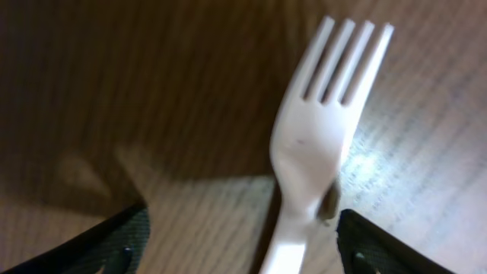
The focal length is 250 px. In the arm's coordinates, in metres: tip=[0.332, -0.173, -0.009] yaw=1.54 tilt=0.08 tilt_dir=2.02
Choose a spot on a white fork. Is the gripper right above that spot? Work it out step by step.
White fork: pixel (315, 125)
Where the gripper would land: (240, 219)
Gap right in the picture ~ 0.025 m
Gap up in the picture ~ 0.040 m
Picture right, in the arm's axes = (cos(yaw), sin(yaw)) = (cos(1.54), sin(1.54)) = (0.031, 1.000)
Picture up, in the arm's axes = (-sin(yaw), cos(yaw)) = (-1.000, 0.031)
Move = gap right * picture right + gap up * picture up = 0.025 * (0.031, 1.000) + 0.040 * (-1.000, 0.031) = (-0.039, 0.026) m
Target = tip + move = (0.332, -0.173) + (-0.039, 0.026) = (0.293, -0.147) m
Length of the move = sqrt((-0.039)**2 + 0.026**2) = 0.047 m
Lined up (within 0.02 m)? 0.047 >= 0.02, so no
